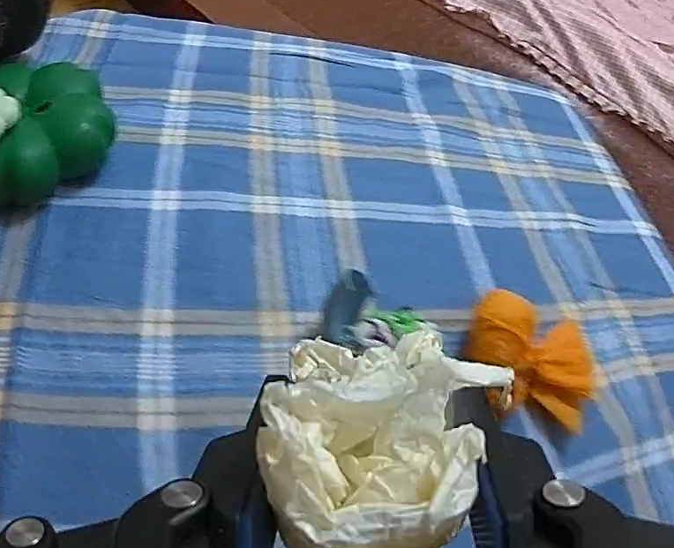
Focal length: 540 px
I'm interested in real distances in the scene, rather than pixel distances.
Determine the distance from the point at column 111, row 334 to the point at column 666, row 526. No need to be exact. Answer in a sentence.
They're about 19 centimetres apart.

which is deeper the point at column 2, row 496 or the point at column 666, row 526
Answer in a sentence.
That would be the point at column 2, row 496.

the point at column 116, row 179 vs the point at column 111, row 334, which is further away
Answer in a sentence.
The point at column 116, row 179 is the more distant one.

